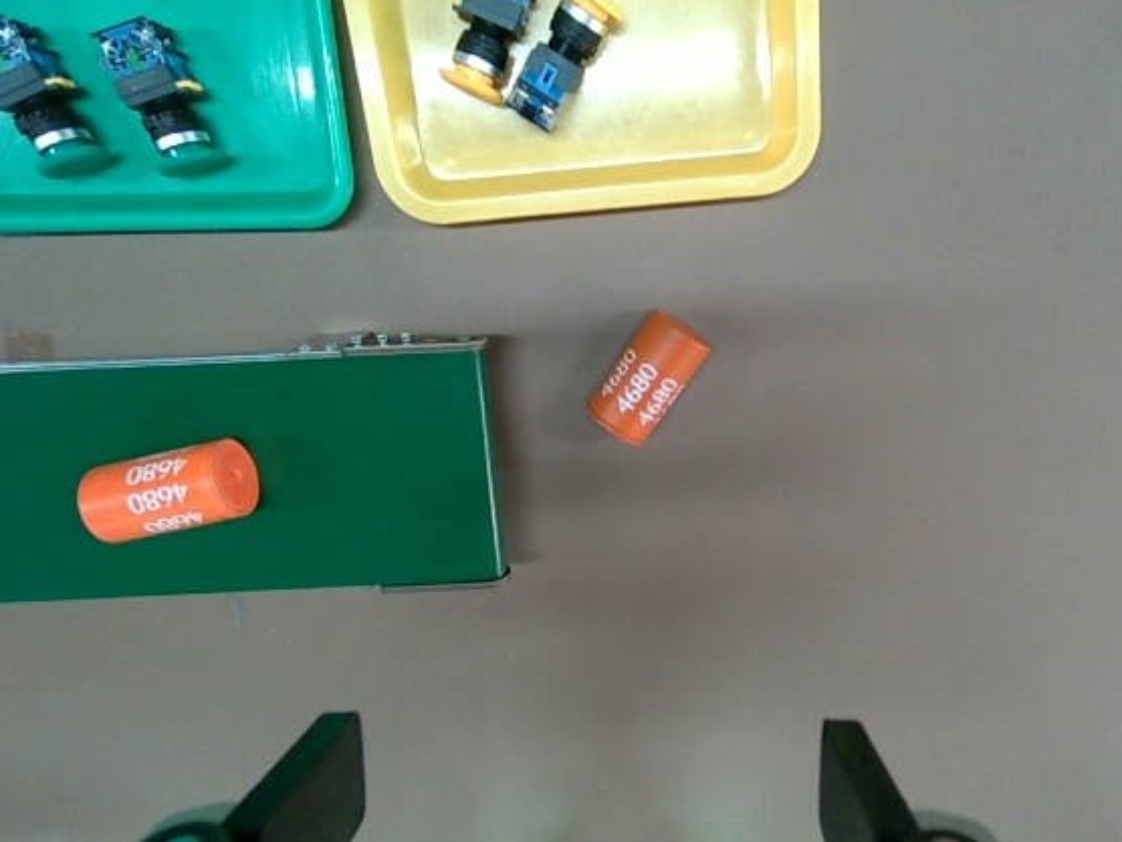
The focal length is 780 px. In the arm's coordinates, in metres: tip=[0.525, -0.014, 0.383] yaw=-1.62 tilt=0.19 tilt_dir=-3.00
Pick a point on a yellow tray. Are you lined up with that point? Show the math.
Yellow tray: at (687, 128)
Spot straight below the gripper: (607, 379)
Gap right in the image ≈ 0.054 m
Gap up in the image ≈ 0.154 m
Image right, in the arm's axes = (cos(yaw), sin(yaw)) = (cos(-1.62), sin(-1.62)) = (-0.049, -0.999)
Image up, in the arm's axes = (-sin(yaw), cos(yaw)) = (0.999, -0.049)
Move = gap right × image right + gap up × image up = 0.054 × (-0.049, -0.999) + 0.154 × (0.999, -0.049) = (0.151, -0.061) m
Goal = tip + move = (0.525, -0.014) + (0.151, -0.061) = (0.676, -0.075) m
Distance to move = √(0.151² + (-0.061)²) = 0.163 m
Lined up (within 0.02 m)? 0.163 ≥ 0.02, so no
